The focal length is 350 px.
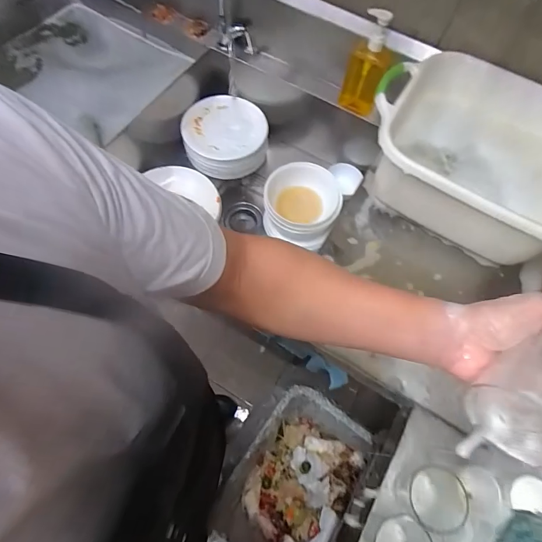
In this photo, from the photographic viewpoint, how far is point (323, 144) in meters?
1.08

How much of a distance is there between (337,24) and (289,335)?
0.77 m

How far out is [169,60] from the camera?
1049mm

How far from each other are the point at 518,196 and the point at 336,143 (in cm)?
53.3

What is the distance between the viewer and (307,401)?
85.6cm

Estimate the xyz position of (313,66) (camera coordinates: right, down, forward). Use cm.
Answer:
(11.2, -53.4, 92.5)

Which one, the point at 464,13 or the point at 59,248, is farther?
the point at 464,13

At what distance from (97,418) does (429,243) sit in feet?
2.37

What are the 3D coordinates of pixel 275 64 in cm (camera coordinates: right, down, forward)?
(1.2, -55.7, 95.9)

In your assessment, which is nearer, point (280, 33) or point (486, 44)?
point (486, 44)

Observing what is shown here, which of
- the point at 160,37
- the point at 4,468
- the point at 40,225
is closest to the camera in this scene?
the point at 4,468

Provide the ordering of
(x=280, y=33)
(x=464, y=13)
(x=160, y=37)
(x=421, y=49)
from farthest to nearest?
(x=160, y=37) > (x=280, y=33) > (x=421, y=49) > (x=464, y=13)

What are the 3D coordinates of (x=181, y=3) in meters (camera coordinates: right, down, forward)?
(-0.255, -0.761, 1.010)

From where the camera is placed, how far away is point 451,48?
0.76m

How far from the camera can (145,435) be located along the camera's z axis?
0.27 metres

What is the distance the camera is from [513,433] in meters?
0.32

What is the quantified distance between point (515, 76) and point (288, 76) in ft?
1.70

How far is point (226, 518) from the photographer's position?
2.721 feet

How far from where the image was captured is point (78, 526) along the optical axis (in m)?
0.20

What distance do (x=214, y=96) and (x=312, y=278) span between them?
0.87 m

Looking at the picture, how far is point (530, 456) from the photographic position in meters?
0.30

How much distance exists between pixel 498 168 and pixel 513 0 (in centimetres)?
29.0
